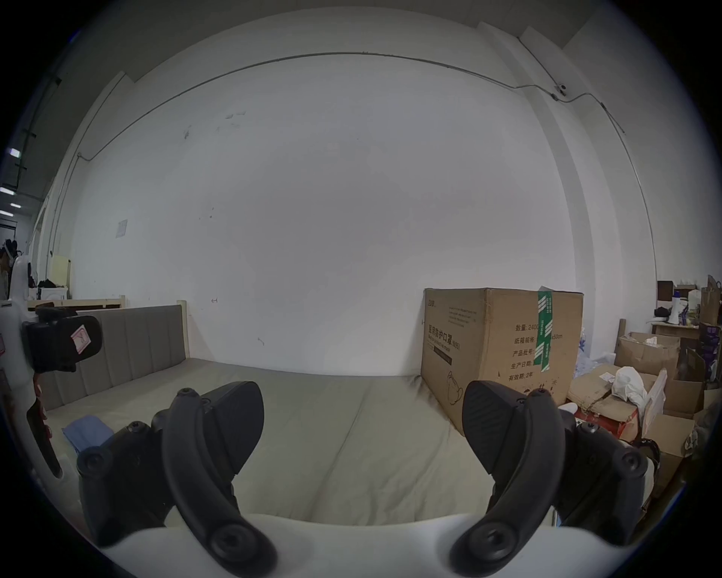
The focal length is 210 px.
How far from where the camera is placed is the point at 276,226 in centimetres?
114.1

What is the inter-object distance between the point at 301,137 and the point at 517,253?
1.64m

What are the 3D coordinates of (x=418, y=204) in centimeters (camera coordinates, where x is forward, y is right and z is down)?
(116.3, 34.0, -49.6)

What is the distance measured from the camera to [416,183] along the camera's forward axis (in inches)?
45.77

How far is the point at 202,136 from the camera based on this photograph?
1125mm

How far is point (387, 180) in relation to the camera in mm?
1159

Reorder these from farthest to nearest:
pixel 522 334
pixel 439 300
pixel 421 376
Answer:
1. pixel 421 376
2. pixel 439 300
3. pixel 522 334

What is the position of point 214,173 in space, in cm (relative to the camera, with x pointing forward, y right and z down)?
(113.0, -103.3, -81.9)

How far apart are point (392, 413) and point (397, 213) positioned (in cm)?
101.1

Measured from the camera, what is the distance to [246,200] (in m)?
1.14

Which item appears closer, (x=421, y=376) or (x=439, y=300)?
(x=439, y=300)

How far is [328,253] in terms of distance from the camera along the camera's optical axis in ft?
3.77

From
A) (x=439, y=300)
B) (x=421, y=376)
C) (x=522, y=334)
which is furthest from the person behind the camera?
(x=421, y=376)

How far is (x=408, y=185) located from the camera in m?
1.16

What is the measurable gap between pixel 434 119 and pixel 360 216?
0.98m

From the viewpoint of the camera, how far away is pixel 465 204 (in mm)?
1169

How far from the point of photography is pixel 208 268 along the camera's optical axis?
112.2 centimetres

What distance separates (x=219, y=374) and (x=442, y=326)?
1152 mm

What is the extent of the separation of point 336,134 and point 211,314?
1400mm

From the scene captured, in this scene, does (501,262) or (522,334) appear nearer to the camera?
(522,334)

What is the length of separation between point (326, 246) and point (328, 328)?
452mm

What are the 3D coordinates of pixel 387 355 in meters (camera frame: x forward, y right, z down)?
(1.148, 0.151, 0.368)
